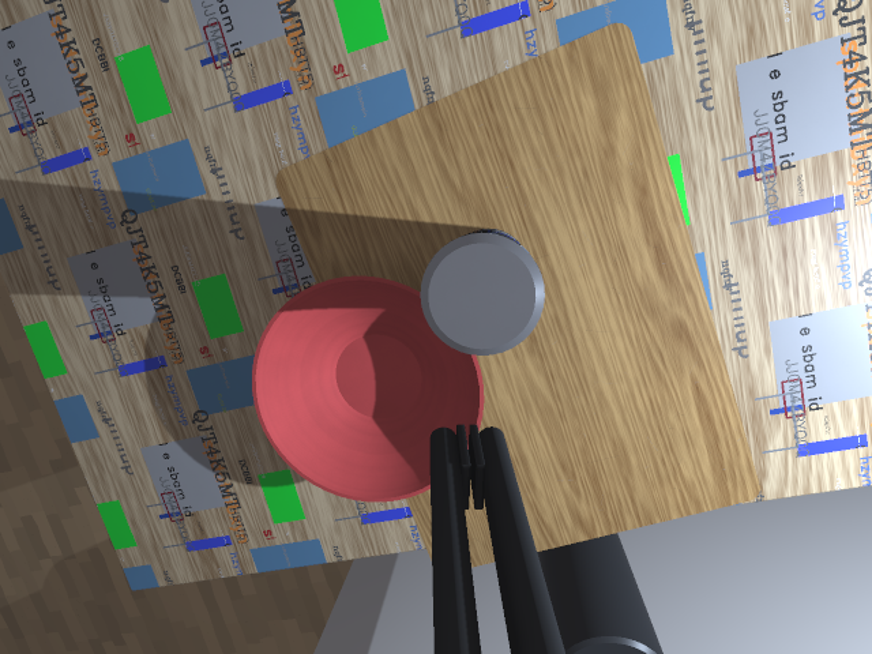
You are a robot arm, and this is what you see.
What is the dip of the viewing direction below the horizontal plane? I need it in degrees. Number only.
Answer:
76
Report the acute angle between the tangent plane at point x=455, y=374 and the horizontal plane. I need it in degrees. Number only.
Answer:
40
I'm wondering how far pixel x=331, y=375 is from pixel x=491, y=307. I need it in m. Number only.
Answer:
0.19
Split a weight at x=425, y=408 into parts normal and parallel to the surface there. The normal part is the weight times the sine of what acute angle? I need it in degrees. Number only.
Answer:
53
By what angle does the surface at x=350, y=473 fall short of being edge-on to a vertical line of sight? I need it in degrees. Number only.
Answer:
48
